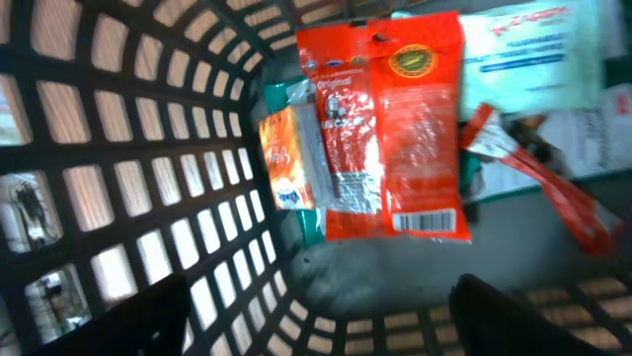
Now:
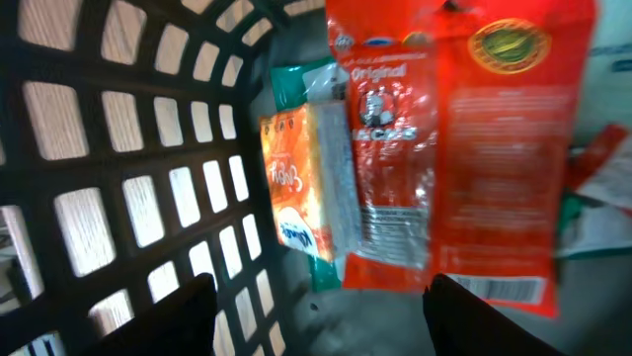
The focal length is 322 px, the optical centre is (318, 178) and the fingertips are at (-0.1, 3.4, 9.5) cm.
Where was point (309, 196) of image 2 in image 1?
[295, 165]
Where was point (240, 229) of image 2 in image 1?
[249, 199]
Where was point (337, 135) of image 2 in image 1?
[311, 126]
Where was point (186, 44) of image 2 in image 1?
[209, 72]
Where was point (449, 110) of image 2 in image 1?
[380, 103]
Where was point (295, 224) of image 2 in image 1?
[287, 188]
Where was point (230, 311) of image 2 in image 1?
[246, 252]
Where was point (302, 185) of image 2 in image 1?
[290, 159]
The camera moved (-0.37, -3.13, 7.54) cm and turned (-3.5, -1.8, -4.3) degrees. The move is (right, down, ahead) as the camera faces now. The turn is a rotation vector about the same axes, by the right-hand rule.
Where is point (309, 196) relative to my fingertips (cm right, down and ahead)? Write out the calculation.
Match in image 1: (295, 165)
Lens distortion: small
Without the rotation = (295, 165) rotated by (3.5, 1.8, 4.3) degrees = (307, 144)
Shift in y = 144 - 196 = -52 px
Pixels from centre = 144 - 178 = -34 px
Depth = (focal length * move down - pixels from centre * move ahead) / shift = (322 * (-3.13) - (-34) * 7.54) / (-52) = (-1007.86 - (-256.36)) / (-52) = -751.5 / (-52) = 14.5 cm
Right of the camera = (x - centre x) * depth / focal length = (309 - 318) * 14.5 / 322 = -0.4 cm
Down from the camera = (y - centre y) * depth / focal length = (196 - 178) * 14.5 / 322 = 0.8 cm
From the fingertips = (right, down, depth) - fingertips = (-0.4, 0.8, 14.5) - (-0.1, 3.4, 9.5) = (-0.3, -2.6, 5.0) cm
Would closing now pinch that exact spot? no
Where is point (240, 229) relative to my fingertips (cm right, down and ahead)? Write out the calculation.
Match in image 1: (249, 199)
Lens distortion: small
Without the rotation = (249, 199) rotated by (3.5, 1.8, 4.3) degrees = (259, 174)
Shift in y = 174 - 229 = -55 px
Pixels from centre = 174 - 178 = -4 px
Depth = (focal length * move down - pixels from centre * move ahead) / shift = (322 * (-3.13) - (-4) * 7.54) / (-55) = (-1007.86 - (-30.16)) / (-55) = -977.7 / (-55) = 17.8 cm
Right of the camera = (x - centre x) * depth / focal length = (240 - 318) * 17.8 / 322 = -4.3 cm
Down from the camera = (y - centre y) * depth / focal length = (229 - 178) * 17.8 / 322 = 2.8 cm
From the fingertips = (right, down, depth) - fingertips = (-4.3, 2.8, 17.8) - (-0.1, 3.4, 9.5) = (-4.2, -0.6, 8.3) cm
Would closing now pinch that exact spot? no
